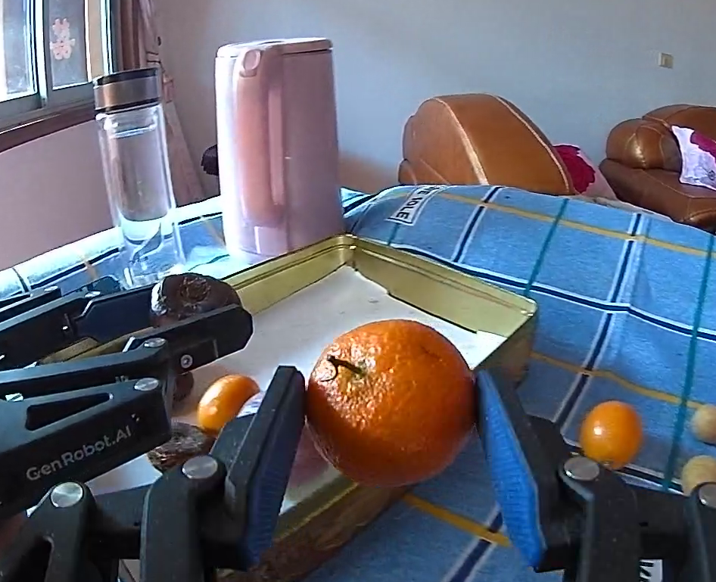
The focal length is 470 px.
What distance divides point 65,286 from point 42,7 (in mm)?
1544

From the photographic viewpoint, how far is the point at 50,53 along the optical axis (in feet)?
4.285

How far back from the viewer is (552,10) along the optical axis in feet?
6.723

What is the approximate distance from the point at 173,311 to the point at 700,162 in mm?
2492

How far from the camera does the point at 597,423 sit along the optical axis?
0.735ft

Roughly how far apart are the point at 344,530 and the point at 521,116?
142.9 centimetres

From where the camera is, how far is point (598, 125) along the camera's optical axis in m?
2.332

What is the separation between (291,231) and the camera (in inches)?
18.40

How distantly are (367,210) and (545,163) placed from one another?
87.5 centimetres

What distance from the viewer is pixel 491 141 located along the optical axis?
1.266 metres

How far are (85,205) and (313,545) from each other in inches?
69.21

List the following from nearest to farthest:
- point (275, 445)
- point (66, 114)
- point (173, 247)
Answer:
point (275, 445), point (173, 247), point (66, 114)

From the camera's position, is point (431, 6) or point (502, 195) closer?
point (502, 195)

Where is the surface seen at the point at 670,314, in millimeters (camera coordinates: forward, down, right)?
(321, 24, 257)

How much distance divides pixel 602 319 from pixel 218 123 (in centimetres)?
41.6

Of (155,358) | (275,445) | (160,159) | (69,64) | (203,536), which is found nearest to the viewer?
(203,536)

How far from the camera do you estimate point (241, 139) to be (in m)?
0.368

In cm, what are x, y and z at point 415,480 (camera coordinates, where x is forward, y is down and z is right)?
(11.2, 4.9, 1.4)

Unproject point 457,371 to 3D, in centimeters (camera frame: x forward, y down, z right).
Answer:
(11.5, 2.1, 2.5)

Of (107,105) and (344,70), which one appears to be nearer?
(107,105)

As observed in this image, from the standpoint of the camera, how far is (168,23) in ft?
7.037

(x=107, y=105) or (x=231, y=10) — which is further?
(x=231, y=10)

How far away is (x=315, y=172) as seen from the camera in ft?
1.512
